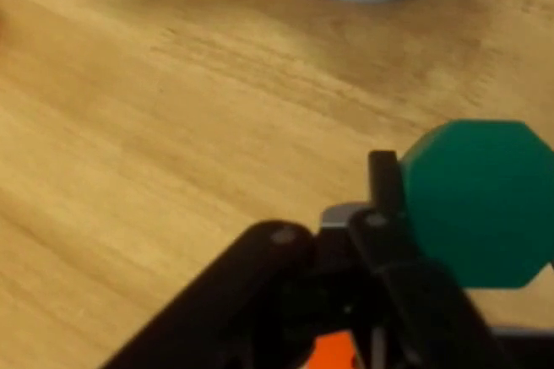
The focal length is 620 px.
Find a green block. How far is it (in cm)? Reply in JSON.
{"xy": [486, 179], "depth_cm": 14.0}
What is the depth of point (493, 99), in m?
0.238
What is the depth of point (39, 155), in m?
0.257
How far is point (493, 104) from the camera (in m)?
0.237
